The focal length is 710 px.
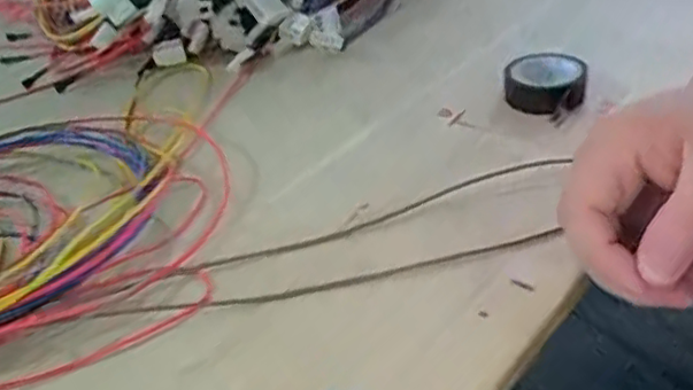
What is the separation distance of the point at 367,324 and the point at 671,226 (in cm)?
13.3

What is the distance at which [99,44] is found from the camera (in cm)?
60.0

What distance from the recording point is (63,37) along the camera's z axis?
2.073ft

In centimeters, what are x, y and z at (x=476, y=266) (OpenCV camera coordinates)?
(6.3, 3.5, 34.4)

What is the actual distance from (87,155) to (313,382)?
0.830ft

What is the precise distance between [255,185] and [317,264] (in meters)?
0.08

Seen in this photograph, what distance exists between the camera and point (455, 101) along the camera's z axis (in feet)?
1.61

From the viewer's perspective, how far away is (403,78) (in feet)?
1.74

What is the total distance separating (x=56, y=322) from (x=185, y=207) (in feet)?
0.34

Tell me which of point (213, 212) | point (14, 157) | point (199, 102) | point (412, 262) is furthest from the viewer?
point (199, 102)

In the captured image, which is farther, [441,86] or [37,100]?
[37,100]

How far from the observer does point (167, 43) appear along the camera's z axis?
2.034 ft

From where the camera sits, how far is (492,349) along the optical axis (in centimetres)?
30.0

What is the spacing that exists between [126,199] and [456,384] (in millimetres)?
222

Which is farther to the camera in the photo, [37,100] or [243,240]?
[37,100]

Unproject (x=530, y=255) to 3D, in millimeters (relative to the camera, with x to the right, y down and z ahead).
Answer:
(89, 29, 345)

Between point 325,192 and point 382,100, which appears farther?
point 382,100

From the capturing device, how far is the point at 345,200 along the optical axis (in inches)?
15.78

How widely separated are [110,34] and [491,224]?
38.2cm

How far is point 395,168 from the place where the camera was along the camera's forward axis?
0.43 m

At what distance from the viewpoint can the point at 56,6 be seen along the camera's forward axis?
67.4 cm

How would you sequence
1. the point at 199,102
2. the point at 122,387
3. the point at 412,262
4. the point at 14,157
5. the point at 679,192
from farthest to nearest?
the point at 199,102
the point at 14,157
the point at 412,262
the point at 122,387
the point at 679,192

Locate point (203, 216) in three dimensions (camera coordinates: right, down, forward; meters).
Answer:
(-0.082, 0.012, 0.407)
